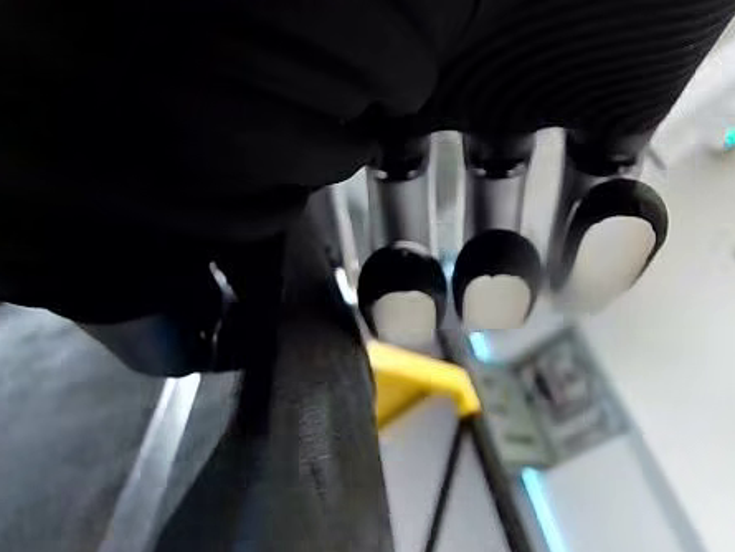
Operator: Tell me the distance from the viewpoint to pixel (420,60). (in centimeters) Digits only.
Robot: 6.3
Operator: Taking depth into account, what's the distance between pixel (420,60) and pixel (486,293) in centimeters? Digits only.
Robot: 5.6
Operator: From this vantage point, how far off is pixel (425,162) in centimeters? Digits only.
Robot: 10.9
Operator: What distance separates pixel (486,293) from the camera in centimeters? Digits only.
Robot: 10.7
